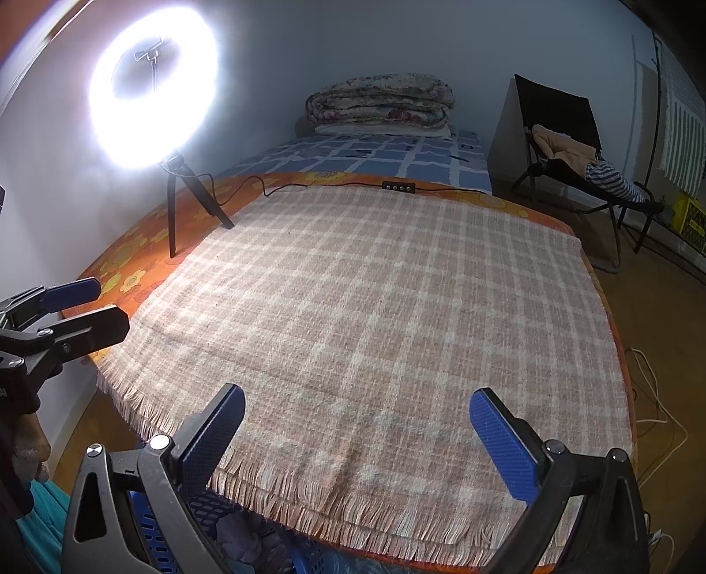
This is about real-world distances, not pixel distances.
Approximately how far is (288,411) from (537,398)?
23.2 centimetres

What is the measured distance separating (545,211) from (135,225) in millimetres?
1865

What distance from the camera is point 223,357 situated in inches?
10.09

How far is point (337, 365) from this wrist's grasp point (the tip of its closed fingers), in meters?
0.119

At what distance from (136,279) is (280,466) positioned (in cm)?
45.5

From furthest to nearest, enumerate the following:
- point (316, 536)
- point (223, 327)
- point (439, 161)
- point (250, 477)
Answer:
point (439, 161)
point (223, 327)
point (250, 477)
point (316, 536)

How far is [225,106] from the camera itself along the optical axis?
0.813m

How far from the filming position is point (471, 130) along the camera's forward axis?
4.453ft

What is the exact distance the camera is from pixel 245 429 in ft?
0.673

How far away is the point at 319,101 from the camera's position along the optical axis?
3.521ft

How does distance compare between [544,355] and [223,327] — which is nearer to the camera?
[544,355]

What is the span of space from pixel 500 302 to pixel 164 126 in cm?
59.0

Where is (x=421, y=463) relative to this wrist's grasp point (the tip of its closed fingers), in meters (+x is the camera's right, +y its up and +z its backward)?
(0.050, -0.085, -0.053)

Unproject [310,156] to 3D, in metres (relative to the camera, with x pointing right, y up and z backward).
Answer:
(-0.163, 0.548, -0.874)

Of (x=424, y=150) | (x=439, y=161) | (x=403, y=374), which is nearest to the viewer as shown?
(x=403, y=374)

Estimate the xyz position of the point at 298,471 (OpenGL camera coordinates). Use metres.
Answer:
(-0.044, -0.129, -0.182)

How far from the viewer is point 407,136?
1.105 metres

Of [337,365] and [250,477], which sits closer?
[250,477]

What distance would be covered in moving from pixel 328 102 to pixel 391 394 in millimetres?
1399

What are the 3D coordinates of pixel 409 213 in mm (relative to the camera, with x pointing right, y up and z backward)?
(92, 160, -439)

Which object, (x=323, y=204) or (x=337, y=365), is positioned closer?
(x=337, y=365)

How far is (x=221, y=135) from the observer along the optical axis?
85.7cm

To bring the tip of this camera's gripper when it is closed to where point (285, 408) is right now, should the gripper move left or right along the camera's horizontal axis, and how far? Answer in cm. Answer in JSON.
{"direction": "left", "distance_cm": 6.2}

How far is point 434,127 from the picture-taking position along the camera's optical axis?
1.065m

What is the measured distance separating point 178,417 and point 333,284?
231mm

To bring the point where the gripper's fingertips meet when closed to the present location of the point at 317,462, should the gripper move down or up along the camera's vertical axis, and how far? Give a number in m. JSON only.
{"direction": "down", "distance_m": 0.086}

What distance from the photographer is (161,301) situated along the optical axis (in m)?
0.325
